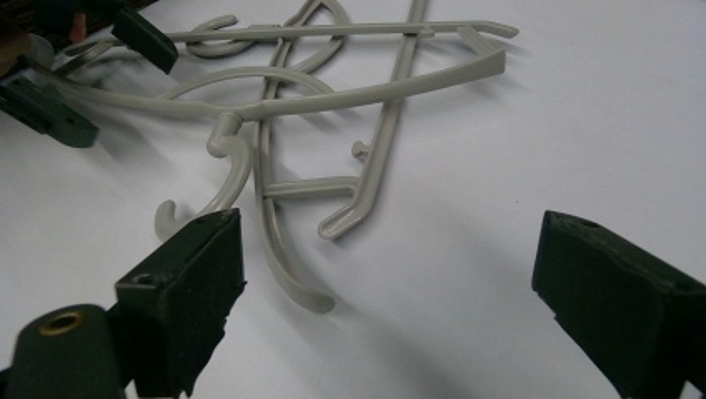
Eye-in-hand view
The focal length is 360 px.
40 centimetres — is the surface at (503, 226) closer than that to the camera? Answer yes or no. Yes.
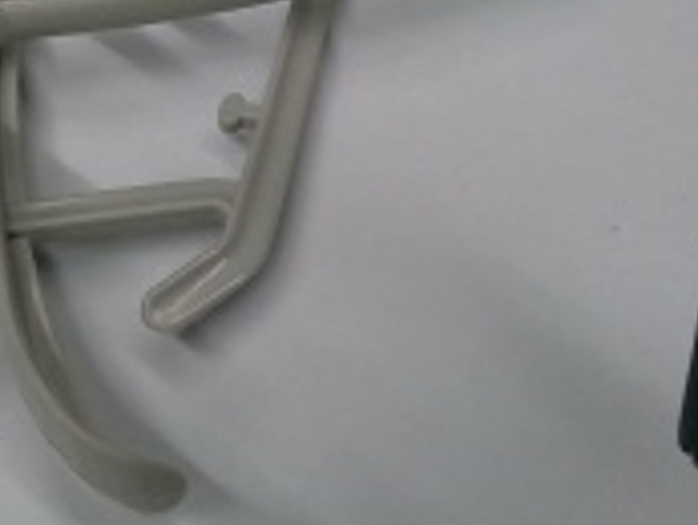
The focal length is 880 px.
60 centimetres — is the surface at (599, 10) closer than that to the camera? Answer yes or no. Yes.
